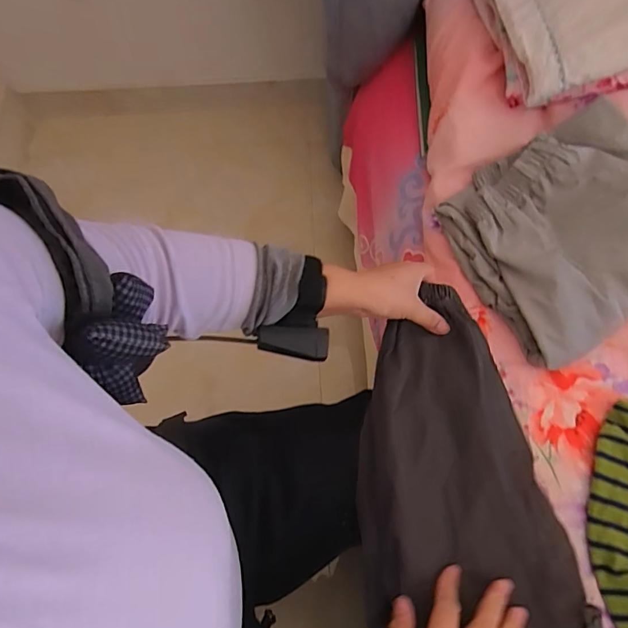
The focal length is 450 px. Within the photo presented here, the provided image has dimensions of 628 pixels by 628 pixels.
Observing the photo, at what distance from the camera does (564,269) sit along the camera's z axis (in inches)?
19.56

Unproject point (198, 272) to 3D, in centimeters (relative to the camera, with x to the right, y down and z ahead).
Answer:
(-10.2, -3.5, 39.9)

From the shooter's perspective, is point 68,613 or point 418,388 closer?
point 68,613

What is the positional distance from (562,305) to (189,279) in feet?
1.259

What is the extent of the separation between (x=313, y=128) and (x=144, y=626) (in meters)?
1.297

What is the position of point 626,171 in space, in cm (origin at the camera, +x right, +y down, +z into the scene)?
(34.5, -15.5, 51.2)

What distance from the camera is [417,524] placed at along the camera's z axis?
41.3cm

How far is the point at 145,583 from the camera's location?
0.620 feet

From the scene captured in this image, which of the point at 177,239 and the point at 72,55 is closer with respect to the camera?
the point at 177,239

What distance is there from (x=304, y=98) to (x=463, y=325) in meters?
0.973

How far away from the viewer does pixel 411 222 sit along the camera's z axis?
2.206 ft

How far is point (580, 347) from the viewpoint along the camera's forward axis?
486 millimetres

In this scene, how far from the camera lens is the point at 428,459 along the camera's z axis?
43.0 cm

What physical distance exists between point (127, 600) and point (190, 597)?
0.124ft

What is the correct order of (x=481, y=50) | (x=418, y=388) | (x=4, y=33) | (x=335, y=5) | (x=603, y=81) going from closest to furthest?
(x=418, y=388)
(x=603, y=81)
(x=481, y=50)
(x=335, y=5)
(x=4, y=33)

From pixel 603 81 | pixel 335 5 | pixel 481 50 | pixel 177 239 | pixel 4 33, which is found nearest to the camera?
pixel 177 239

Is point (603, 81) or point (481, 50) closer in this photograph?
point (603, 81)

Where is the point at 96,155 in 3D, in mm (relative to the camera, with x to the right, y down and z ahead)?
(-679, -487, 1447)

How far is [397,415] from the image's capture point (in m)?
0.445

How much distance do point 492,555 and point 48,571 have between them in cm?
37.4

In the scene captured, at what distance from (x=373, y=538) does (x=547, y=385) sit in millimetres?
262

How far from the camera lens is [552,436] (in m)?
0.479

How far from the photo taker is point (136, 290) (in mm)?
286
